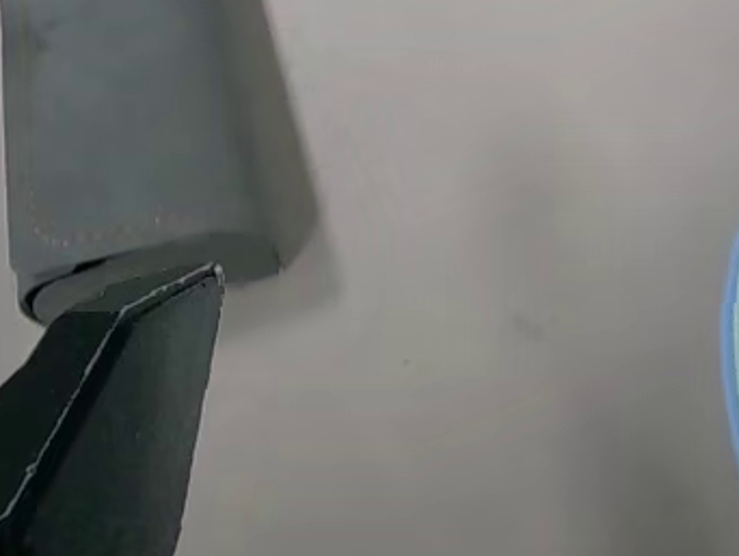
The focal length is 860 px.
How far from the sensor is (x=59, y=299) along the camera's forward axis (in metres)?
0.154

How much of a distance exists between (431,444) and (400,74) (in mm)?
93

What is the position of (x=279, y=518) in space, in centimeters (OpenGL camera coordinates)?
(-1.3, -3.5, -13.0)

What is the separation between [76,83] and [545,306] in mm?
105

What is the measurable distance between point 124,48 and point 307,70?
1.80 inches

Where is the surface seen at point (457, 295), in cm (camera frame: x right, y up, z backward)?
(1.8, -0.3, -17.3)

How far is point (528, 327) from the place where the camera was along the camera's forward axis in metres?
0.168

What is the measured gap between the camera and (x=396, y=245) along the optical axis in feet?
0.589

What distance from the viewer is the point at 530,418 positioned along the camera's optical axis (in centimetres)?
15.6

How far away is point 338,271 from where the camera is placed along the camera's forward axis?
177mm

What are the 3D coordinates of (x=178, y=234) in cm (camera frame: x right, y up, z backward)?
(-3.3, 0.8, -15.0)

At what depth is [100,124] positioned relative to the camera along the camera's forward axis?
0.166m

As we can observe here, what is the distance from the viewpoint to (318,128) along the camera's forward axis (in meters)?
0.195

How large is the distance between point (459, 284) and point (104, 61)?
0.282 feet

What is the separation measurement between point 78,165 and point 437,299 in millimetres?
74

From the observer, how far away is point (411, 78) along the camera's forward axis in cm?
20.0

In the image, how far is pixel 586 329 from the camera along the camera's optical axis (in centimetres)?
16.7

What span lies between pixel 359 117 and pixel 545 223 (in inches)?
1.97
